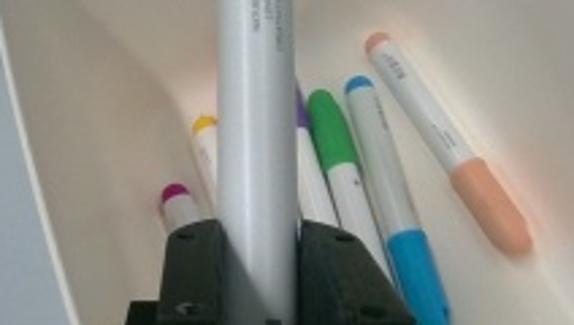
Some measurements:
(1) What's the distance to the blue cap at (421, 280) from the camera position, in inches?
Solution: 10.0
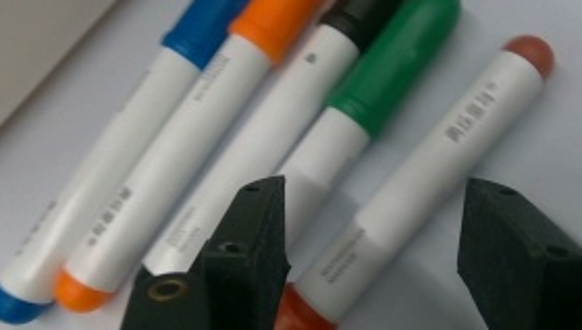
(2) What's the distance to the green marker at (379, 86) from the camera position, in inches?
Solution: 4.7
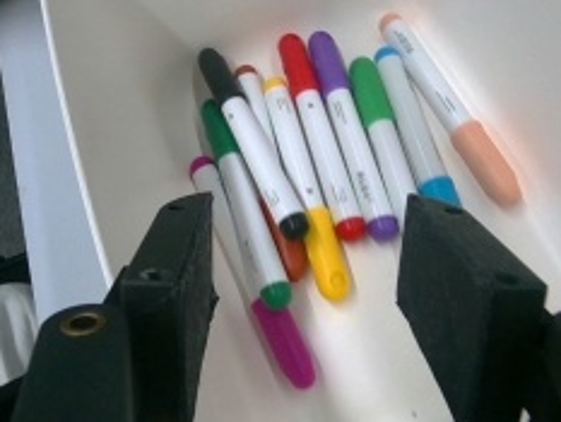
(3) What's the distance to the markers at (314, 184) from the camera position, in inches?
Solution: 10.8
